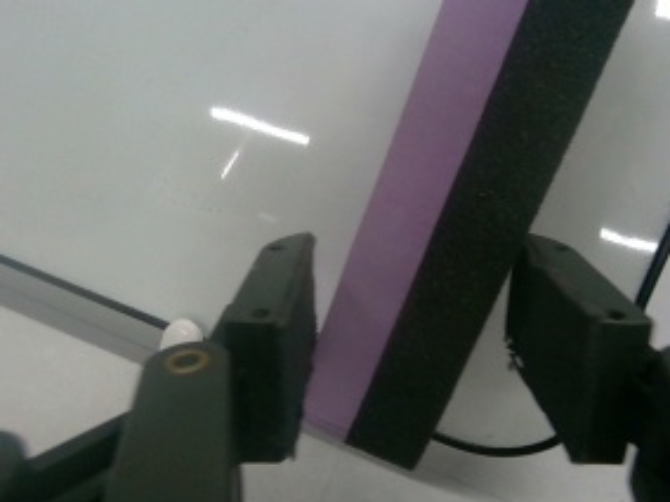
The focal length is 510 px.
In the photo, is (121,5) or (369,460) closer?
(121,5)

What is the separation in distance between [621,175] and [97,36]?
0.496 ft

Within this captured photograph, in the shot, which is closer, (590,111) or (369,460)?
(590,111)

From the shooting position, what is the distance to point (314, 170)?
5.65 inches

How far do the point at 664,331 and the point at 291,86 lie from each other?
0.576 ft

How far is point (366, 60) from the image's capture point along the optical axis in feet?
0.440

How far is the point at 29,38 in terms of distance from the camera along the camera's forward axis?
16.1cm

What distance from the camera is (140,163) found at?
15.8cm

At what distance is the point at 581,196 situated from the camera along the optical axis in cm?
12.6

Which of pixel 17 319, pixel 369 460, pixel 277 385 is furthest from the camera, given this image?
pixel 17 319

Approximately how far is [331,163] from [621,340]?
91 mm

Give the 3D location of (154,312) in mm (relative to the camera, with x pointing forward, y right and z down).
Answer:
(166, -57, 19)

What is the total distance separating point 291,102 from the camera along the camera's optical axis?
142mm

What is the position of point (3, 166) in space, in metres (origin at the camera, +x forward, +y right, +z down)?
(0.172, -0.107, -0.028)

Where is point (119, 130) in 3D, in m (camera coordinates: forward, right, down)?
(0.158, -0.065, -0.036)

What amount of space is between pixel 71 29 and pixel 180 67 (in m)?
0.038

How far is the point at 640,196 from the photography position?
0.402 feet

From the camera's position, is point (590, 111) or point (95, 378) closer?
point (590, 111)

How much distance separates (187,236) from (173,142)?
28mm

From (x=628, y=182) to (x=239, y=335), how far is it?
10.4 centimetres

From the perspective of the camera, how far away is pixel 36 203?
0.562 ft

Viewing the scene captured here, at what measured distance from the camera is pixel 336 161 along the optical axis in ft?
0.464

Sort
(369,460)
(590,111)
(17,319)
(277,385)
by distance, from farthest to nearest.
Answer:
(17,319) > (369,460) > (590,111) > (277,385)
